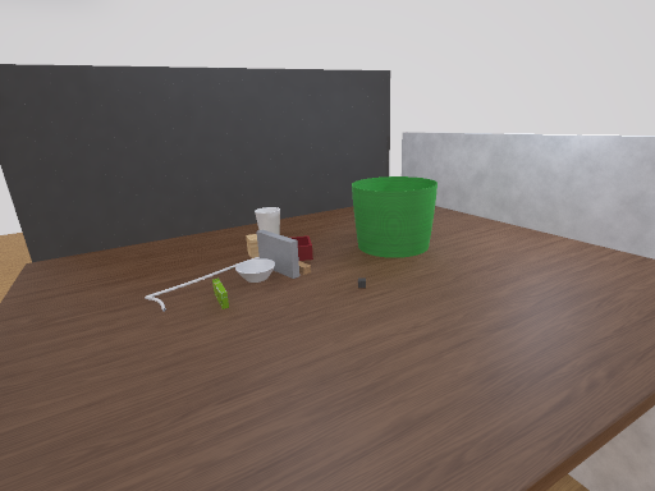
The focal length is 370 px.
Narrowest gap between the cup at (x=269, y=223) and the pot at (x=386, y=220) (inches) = 9 inches
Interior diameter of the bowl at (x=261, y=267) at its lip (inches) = 3 inches
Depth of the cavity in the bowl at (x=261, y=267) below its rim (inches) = 1 inch
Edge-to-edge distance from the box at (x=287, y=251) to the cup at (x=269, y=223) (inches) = 5 inches
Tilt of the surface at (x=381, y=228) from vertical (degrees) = 5 deg
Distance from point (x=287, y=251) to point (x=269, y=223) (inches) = 10 inches
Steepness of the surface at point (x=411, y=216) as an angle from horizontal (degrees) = 85 deg
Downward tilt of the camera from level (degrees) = 19 deg
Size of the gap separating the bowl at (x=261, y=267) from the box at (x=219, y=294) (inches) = 2 inches
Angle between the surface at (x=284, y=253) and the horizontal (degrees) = 90 deg
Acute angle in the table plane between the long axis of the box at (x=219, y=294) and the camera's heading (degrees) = 26 deg
